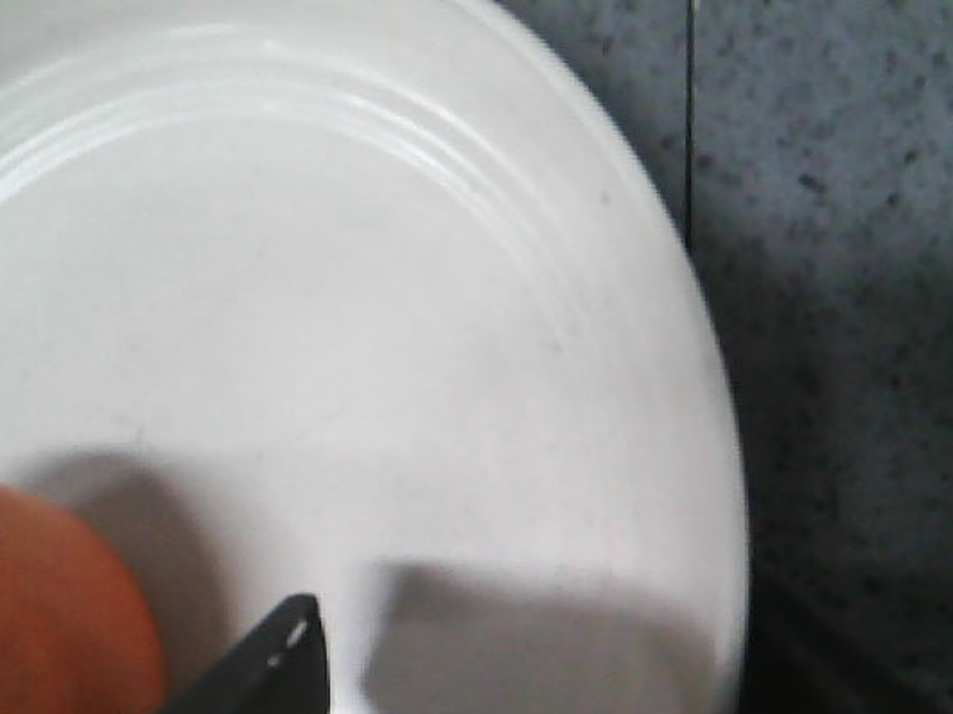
Q1. Identify whether the off-white plate at (x=329, y=309) is left or right of the gripper in the image.
A1. left

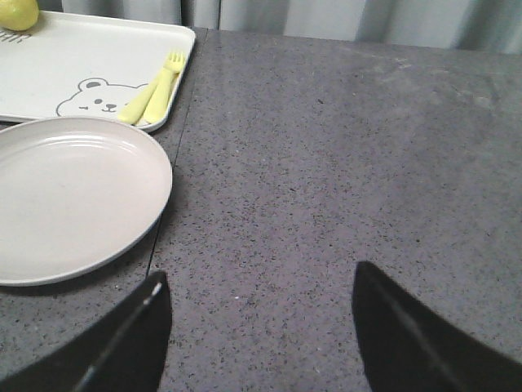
Q2. Identify whether the off-white plate at (x=86, y=181) is left or right of the gripper in the image.
A2. left

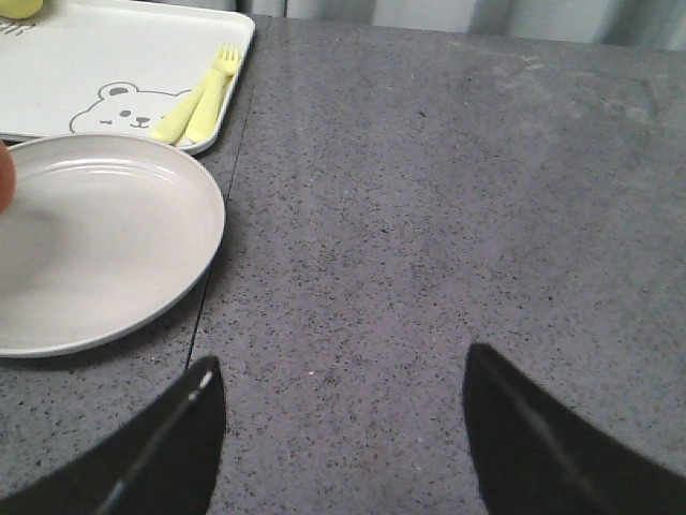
Q3. Identify whether the off-white plate at (x=113, y=220) is left or right of the gripper in the image.
A3. left

